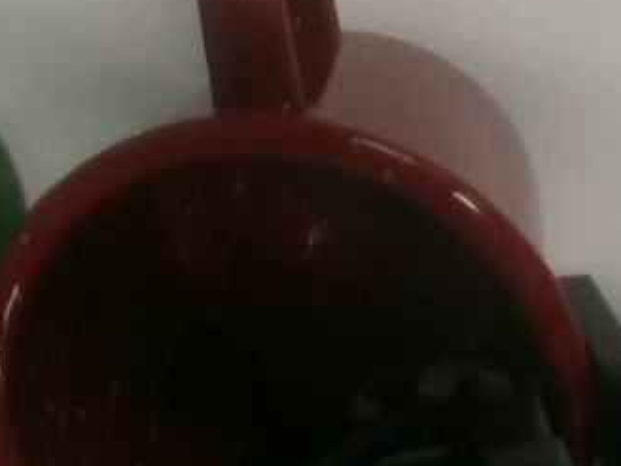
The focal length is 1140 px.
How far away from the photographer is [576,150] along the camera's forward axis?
253 millimetres

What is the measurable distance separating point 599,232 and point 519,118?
31 mm

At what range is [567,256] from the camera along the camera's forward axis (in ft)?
0.850

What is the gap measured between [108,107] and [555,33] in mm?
105

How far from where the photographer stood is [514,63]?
0.251m

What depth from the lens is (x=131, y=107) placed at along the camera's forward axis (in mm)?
269

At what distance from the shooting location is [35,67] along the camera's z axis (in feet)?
0.889

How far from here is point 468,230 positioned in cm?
14.7

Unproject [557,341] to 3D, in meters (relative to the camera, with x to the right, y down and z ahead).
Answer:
(0.032, 0.014, 0.149)

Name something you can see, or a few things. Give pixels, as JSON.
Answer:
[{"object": "red mug", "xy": [267, 345]}]

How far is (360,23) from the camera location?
255mm

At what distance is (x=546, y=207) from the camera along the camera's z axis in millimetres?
257

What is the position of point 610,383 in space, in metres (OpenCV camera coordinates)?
(0.038, 0.019, 0.146)

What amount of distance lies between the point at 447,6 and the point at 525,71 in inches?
0.88
